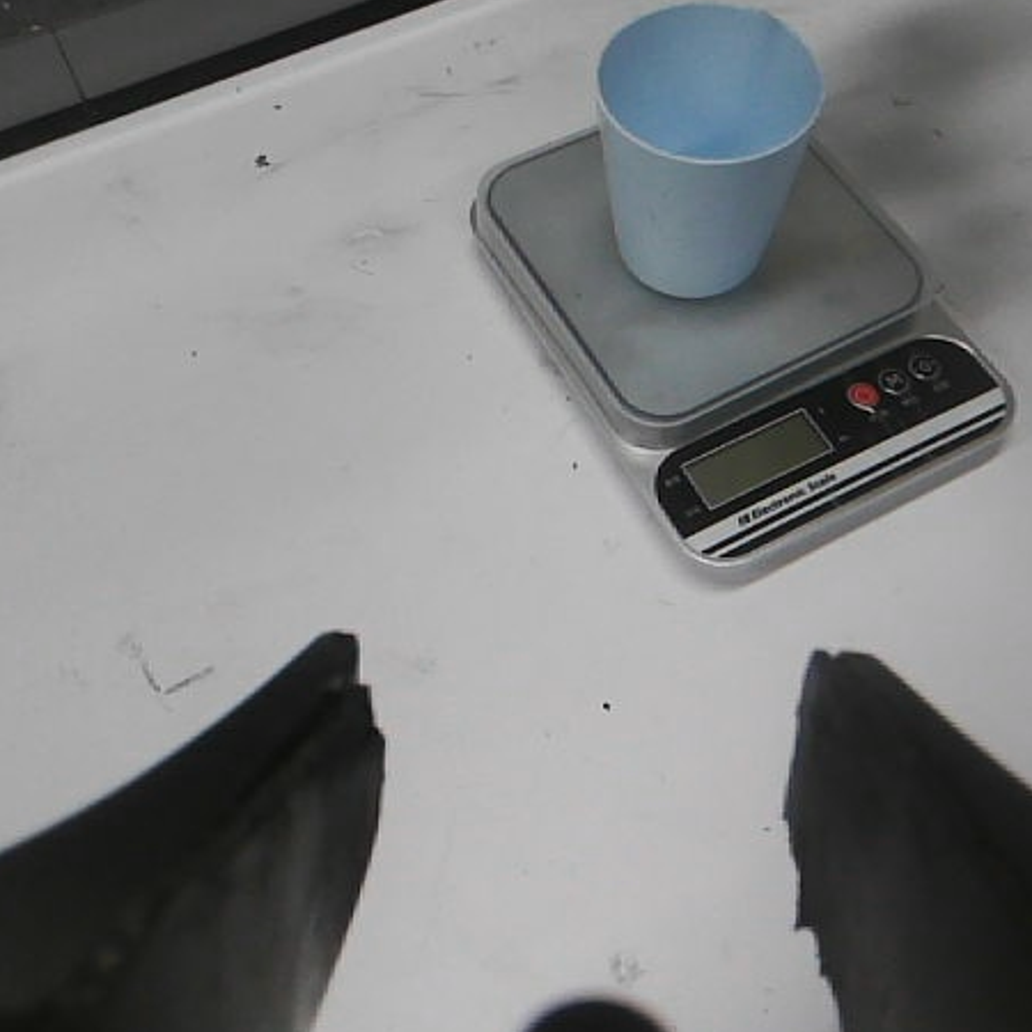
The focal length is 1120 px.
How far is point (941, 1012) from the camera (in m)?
0.085
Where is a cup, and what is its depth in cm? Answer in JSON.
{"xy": [707, 88], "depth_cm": 40.5}
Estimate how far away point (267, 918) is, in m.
0.088
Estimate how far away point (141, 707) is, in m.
0.381
